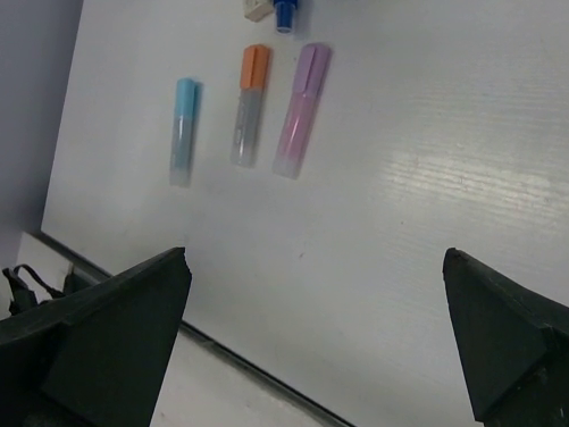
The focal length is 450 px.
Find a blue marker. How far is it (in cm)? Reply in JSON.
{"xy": [187, 88], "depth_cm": 48.1}
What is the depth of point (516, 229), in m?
0.28
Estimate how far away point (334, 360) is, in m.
0.35
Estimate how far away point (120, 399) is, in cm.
10.2
